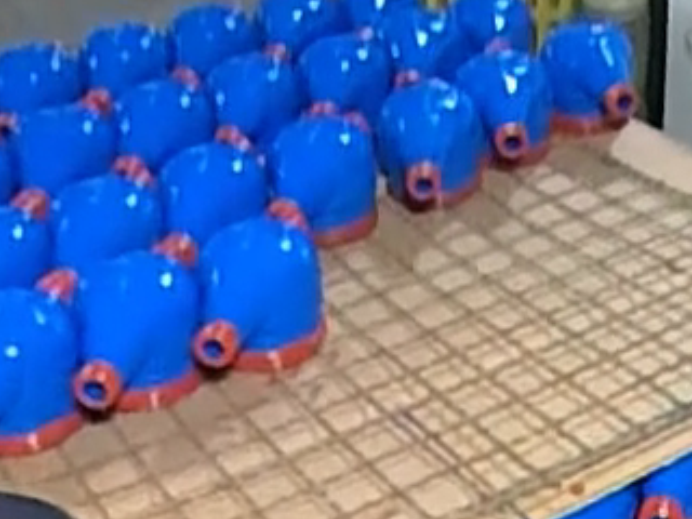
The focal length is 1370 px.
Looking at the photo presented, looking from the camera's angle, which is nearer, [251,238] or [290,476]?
[290,476]

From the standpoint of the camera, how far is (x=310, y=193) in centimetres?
107.0

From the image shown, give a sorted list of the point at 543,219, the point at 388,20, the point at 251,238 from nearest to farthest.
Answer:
the point at 251,238, the point at 543,219, the point at 388,20

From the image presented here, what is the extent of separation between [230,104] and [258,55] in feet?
0.266

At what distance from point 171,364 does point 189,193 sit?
0.614 feet

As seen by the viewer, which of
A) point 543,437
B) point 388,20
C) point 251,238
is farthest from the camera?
point 388,20

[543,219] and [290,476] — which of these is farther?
[543,219]

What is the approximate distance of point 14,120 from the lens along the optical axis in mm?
1158

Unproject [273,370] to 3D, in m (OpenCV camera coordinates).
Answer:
(-0.047, 0.073, 0.920)

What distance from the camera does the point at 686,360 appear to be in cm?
87.1

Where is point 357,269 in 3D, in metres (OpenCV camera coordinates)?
(0.010, 0.007, 1.037)

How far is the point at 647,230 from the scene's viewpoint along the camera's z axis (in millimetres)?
1029

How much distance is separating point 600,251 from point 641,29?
1.549 ft

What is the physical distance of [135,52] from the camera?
122.1 centimetres

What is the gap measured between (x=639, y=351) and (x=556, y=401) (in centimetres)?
7.5

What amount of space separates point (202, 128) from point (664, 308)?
40.4 cm

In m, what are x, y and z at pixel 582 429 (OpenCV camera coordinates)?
(0.143, 0.102, 0.818)

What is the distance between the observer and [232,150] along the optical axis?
103.6 centimetres

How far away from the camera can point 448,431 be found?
33.12 inches

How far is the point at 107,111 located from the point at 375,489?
1.572 ft

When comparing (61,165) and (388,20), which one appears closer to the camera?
(61,165)

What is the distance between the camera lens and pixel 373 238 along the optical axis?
1.065 meters

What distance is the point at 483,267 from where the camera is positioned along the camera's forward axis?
3.315 feet
